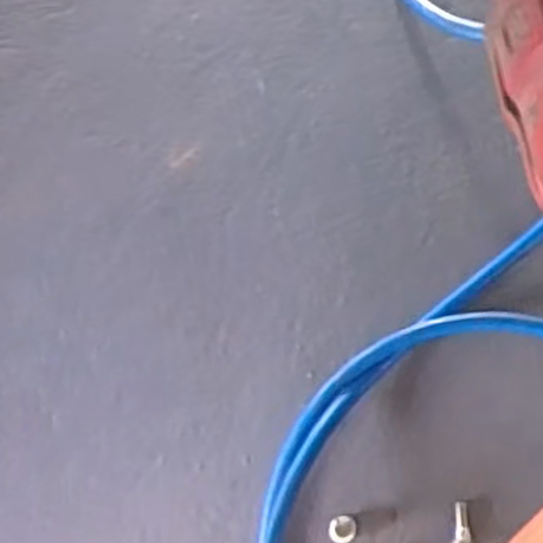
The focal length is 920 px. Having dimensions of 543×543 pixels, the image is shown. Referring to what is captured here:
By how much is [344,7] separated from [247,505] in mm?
391

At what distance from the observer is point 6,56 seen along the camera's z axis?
0.758 m

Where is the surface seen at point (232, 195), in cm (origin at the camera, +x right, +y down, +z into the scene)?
(-2.8, -5.8, 71.6)

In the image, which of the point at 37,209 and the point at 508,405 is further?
the point at 37,209

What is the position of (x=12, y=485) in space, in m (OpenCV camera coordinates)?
(-0.183, 0.154, 0.702)

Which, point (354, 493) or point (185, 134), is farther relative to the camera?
point (185, 134)

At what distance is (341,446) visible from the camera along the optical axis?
65.4 centimetres

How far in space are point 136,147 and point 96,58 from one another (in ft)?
0.256

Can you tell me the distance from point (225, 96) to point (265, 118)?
0.123 feet

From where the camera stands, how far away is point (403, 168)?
0.699 metres

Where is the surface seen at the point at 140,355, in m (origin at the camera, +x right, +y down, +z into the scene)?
(-0.095, 0.062, 0.705)

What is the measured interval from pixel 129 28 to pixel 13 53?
9.2cm

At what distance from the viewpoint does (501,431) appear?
2.160ft

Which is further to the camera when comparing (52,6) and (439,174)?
(52,6)

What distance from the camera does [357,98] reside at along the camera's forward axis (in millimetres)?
719

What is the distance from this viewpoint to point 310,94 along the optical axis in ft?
2.385

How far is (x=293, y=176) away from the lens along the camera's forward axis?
2.338ft

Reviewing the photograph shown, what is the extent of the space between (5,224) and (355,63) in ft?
0.972

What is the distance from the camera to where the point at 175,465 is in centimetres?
68.2

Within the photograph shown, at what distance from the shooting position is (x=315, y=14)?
0.740m

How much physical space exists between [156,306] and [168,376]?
5.4 centimetres
